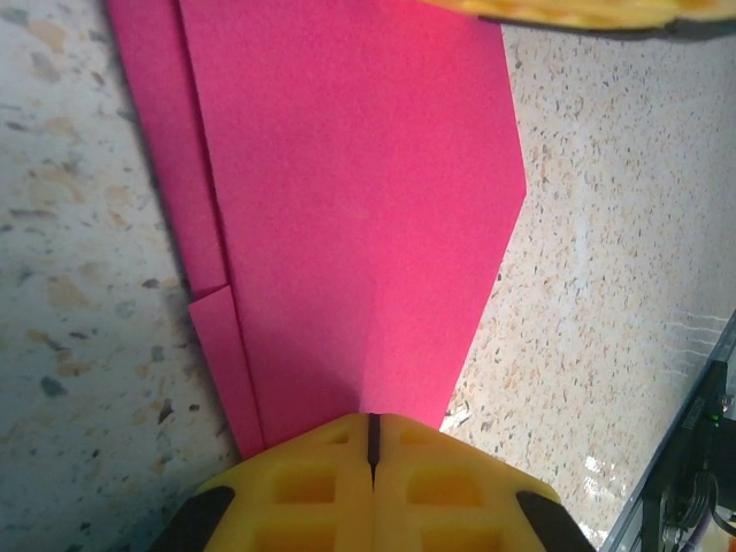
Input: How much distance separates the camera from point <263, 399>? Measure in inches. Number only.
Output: 3.0
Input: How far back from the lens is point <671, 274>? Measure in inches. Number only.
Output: 10.3
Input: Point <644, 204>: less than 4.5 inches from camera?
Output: No.
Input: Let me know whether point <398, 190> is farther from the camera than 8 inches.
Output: No.
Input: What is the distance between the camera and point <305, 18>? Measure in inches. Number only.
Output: 2.8
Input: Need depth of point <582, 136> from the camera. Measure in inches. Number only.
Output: 6.2
